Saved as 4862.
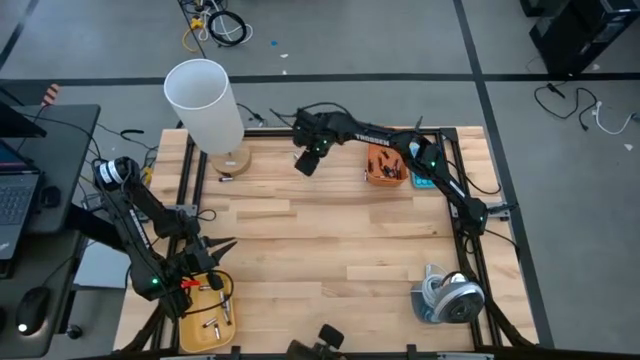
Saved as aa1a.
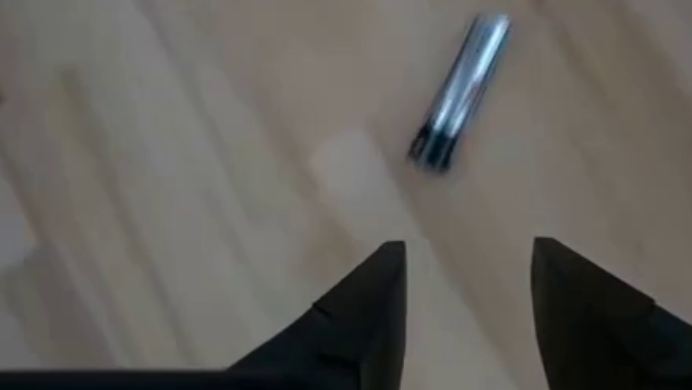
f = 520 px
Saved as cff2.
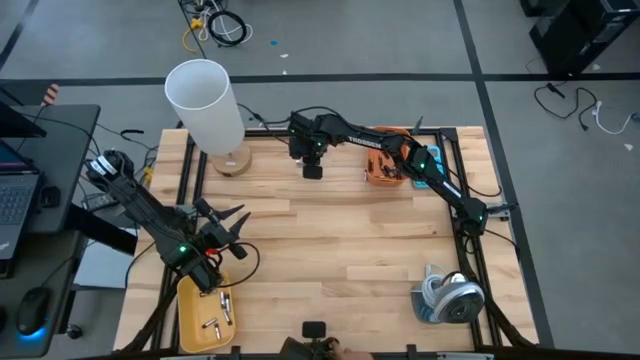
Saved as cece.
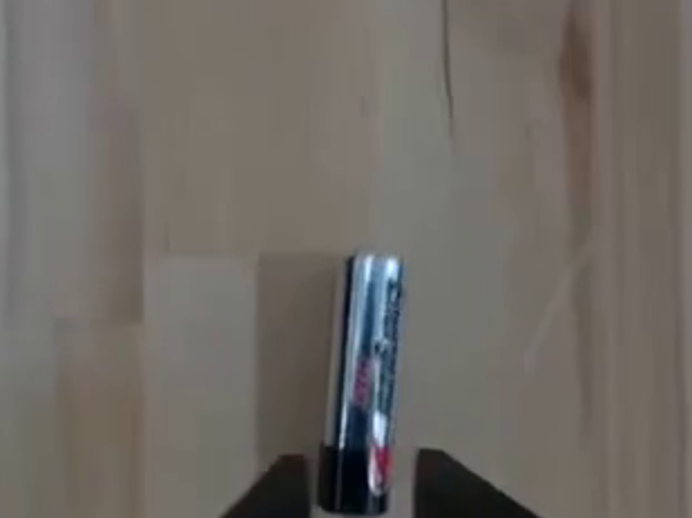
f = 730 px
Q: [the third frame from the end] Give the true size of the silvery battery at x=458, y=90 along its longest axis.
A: About 50 mm.
